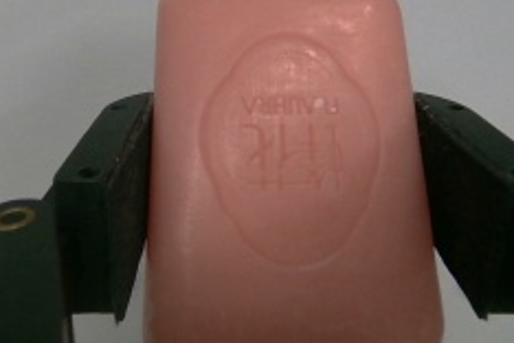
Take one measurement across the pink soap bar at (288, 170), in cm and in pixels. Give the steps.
Physical span ≈ 4.3 cm
Opposite edges: (152, 170), (420, 170)
Span in pixels = 420 - 152 = 268 px
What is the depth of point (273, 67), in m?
0.08
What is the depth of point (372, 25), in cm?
8.2
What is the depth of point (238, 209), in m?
0.07
